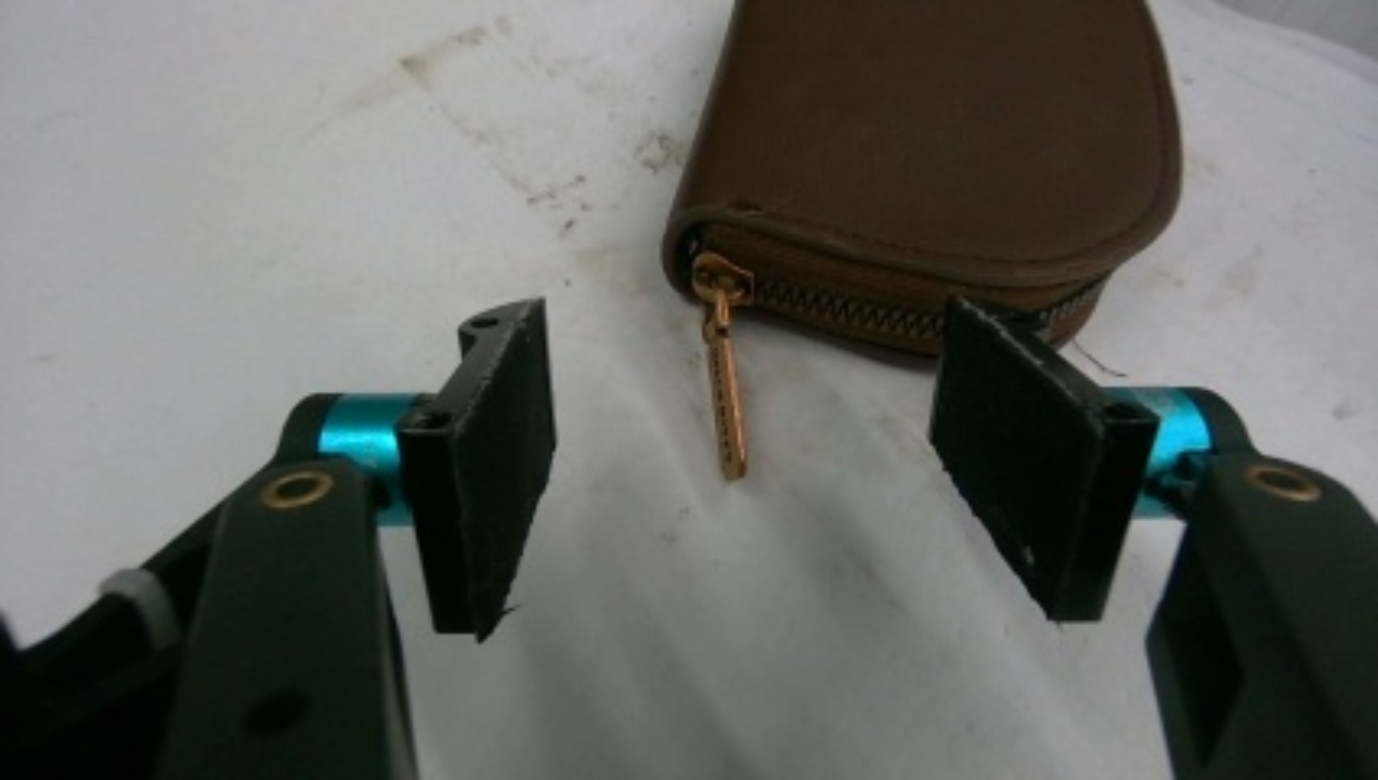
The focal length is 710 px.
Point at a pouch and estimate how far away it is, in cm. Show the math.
Location: (934, 154)
Edges: (664, 238), (1152, 238)
Span in pixels = 1152 - 664 = 488 px
Physical span: about 8.1 cm
Distance = focal length * physical span / span in pixels = 710 * 8.1 / 488 = 11.8 cm
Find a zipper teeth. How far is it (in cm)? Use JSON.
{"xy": [807, 300], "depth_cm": 12.2}
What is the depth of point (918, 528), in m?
0.115
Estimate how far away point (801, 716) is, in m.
0.100
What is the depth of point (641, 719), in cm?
10.1
